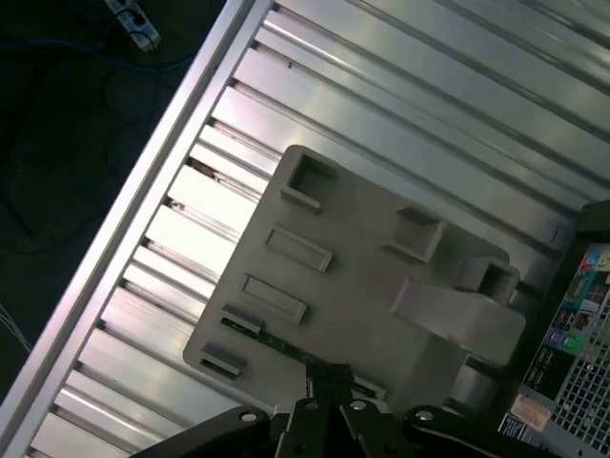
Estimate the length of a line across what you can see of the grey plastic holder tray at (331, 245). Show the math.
True size ≈ 21.5 cm
Edge pixels: (235, 250), (461, 364)
Size in pixels = √((461 - 235)² + (364 - 250)²) = 253 px
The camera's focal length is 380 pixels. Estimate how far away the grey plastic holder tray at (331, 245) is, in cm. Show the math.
Distance = focal length × true size / size in pixels = 380 × 21.5 / 253 = 32.3 cm
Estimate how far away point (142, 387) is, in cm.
32.0
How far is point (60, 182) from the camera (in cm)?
115.5
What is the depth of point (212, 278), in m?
0.326
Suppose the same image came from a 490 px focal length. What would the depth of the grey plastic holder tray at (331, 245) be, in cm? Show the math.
Distance = focal length × true size / size in pixels = 490 × 21.5 / 253 = 41.6 cm
